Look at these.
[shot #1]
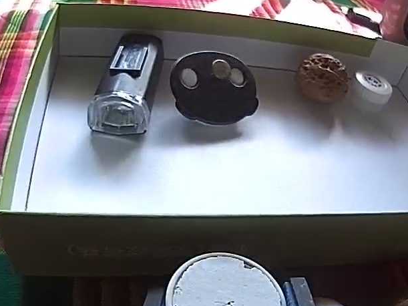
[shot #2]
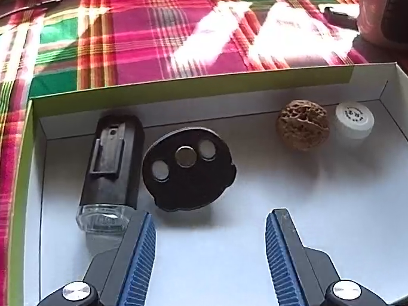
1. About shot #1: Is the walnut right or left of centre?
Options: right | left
right
